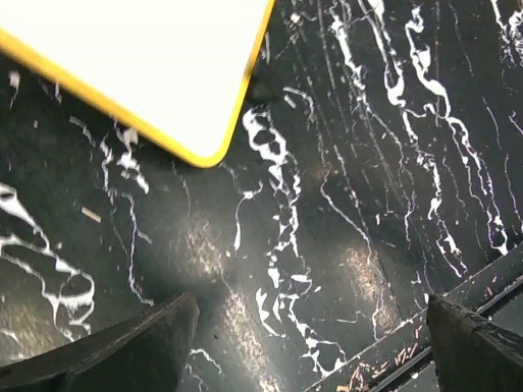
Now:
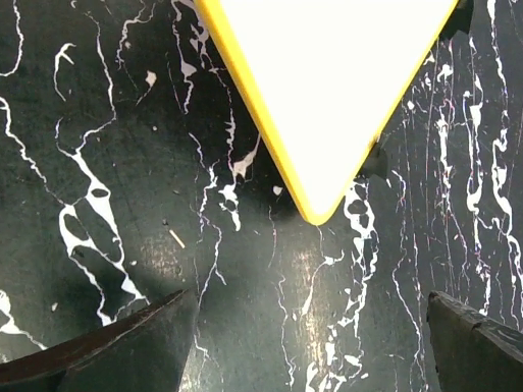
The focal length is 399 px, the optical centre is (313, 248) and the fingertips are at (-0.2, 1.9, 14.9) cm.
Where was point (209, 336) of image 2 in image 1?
[150, 289]
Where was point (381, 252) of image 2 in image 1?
[303, 172]
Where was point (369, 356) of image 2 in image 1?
[317, 271]
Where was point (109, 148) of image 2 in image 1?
[0, 154]
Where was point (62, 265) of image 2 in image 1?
out of view
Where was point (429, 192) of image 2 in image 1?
[341, 100]
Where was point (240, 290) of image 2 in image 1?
[166, 244]
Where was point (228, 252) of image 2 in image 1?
[145, 213]
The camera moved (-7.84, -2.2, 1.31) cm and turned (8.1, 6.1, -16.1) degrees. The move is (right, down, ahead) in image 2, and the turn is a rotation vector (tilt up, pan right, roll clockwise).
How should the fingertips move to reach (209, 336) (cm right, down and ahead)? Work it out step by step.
In image 1: (150, 289)
Lens distortion: small
Without the rotation = (150, 289) rotated by (-8.1, -6.1, 16.1) degrees = (81, 293)
Disparity in x = 81 − 209 = -128 px
Pixels from centre = 81 − 313 = -232 px
Depth = (focal length × move right − pixels from centre × move ahead) / disparity = (399 × (-7.84) − (-232) × 1.31) / (-128) = (-3128.16 − (-303.92)) / (-128) = -2824.24 / (-128) = 22.1 cm
Right of the camera = (x − centre x) × depth / focal length = (209 − 313) × 22.1 / 399 = -5.8 cm
Down from the camera = (y − centre y) × depth / focal length = (336 − 248) × 22.1 / 399 = 4.9 cm
From the fingertips = (right, down, depth) − fingertips = (-5.8, 4.9, 22.1) − (-0.2, 1.9, 14.9) = (-5.6, 3.0, 7.2) cm
Between the fingers? no
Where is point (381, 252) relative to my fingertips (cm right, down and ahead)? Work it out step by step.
In image 1: (303, 172)
Lens distortion: small
Without the rotation = (303, 172) rotated by (-8.1, -6.1, 16.1) degrees = (275, 223)
Disparity in x = 275 − 381 = -106 px
Pixels from centre = 275 − 313 = -38 px
Depth = (focal length × move right − pixels from centre × move ahead) / disparity = (399 × (-7.84) − (-38) × 1.31) / (-106) = (-3128.16 − (-49.78)) / (-106) = -3078.38 / (-106) = 29.0 cm
Right of the camera = (x − centre x) × depth / focal length = (381 − 313) × 29.0 / 399 = 4.9 cm
Down from the camera = (y − centre y) × depth / focal length = (252 − 248) × 29.0 / 399 = 0.3 cm
From the fingertips = (right, down, depth) − fingertips = (4.9, 0.3, 29.0) − (-0.2, 1.9, 14.9) = (5.1, -1.6, 14.1) cm
Between the fingers? no
